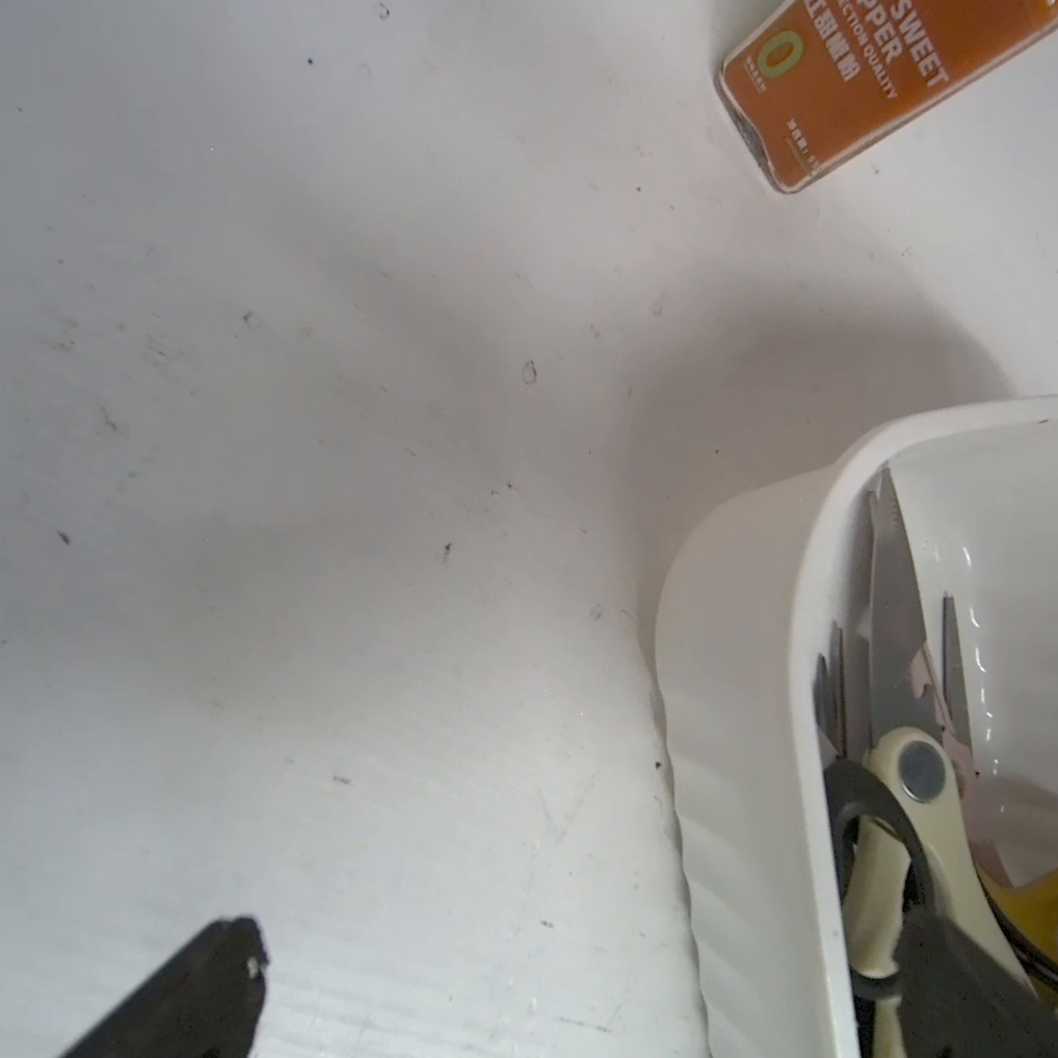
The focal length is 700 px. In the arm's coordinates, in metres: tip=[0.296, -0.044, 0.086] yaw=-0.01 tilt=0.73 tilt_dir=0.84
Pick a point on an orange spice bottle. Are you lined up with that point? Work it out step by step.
Orange spice bottle: pixel (901, 21)
Going straight down, the gripper lands at: (416, 804)
Offset right in the picture ≈ 0.097 m
Offset up in the picture ≈ 0.171 m
Picture right, in the arm's axes = (cos(yaw), sin(yaw)) = (cos(-0.01), sin(-0.01)) = (1.000, -0.010)
Picture up, in the arm's axes = (-sin(yaw), cos(yaw)) = (0.010, 1.000)
Move = offset right * picture right + offset up * picture up = 0.097 * (1.000, -0.010) + 0.171 * (0.010, 1.000) = (0.099, 0.170) m
New position = tip + move = (0.296, -0.044) + (0.099, 0.170) = (0.395, 0.126) m
Distance to move = sqrt(0.099^2 + 0.170^2) = 0.197 m
Lined up (within 0.02 m)? 0.197 >= 0.02, so no
